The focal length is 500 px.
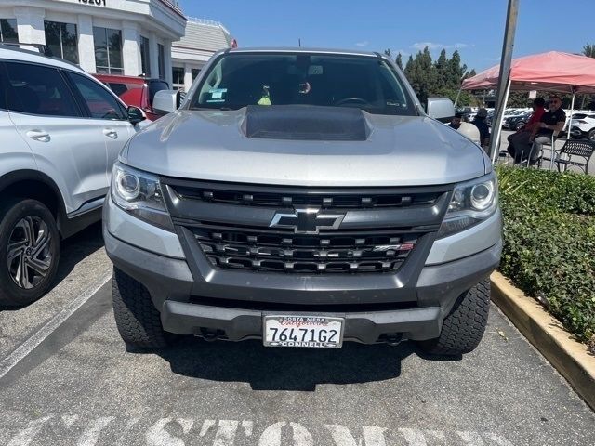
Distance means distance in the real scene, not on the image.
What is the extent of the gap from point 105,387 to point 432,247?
1.90 meters

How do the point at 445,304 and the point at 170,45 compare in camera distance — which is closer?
the point at 445,304

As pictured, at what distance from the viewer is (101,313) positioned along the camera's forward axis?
3.61 m

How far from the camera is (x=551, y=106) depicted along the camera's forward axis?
1129 centimetres

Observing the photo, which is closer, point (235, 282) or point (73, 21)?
point (235, 282)

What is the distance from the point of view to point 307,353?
3.13 metres

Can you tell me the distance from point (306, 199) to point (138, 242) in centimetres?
81

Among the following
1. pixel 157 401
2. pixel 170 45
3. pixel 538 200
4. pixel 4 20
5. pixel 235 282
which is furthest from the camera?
pixel 170 45

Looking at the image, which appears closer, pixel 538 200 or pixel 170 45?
pixel 538 200

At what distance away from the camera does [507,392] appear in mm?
2826

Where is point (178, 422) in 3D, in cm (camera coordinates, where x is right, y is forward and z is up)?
(-59, 250, -99)

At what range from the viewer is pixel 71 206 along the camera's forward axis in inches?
162

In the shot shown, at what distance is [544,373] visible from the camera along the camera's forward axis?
301 centimetres

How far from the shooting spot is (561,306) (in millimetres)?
3295

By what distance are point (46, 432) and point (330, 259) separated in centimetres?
159

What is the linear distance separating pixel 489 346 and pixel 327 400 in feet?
4.17

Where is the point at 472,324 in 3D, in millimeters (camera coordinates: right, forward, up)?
(971, 2797, -564)

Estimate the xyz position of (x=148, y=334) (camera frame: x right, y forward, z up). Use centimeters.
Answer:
(-83, 282, -62)

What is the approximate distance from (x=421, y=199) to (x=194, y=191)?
101 cm

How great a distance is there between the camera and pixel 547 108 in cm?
1266

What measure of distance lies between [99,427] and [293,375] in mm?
1053

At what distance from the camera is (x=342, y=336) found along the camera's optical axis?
2.29 meters

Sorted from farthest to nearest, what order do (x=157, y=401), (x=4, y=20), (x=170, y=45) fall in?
(x=170, y=45) > (x=4, y=20) > (x=157, y=401)
